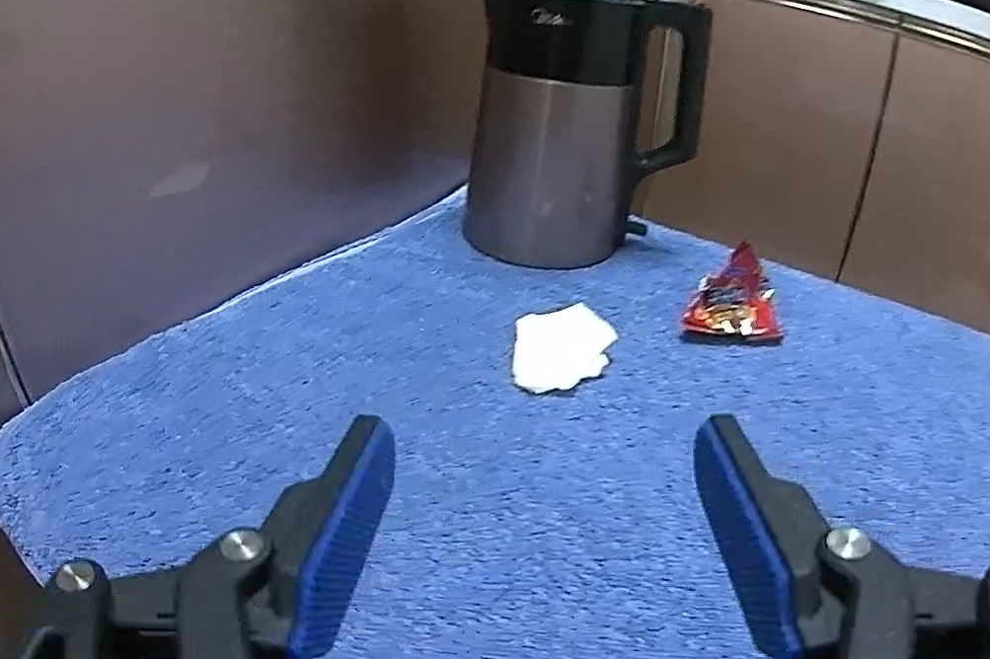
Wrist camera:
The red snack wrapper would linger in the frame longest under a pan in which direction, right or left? Right
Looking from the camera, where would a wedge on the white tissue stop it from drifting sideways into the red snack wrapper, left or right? Right
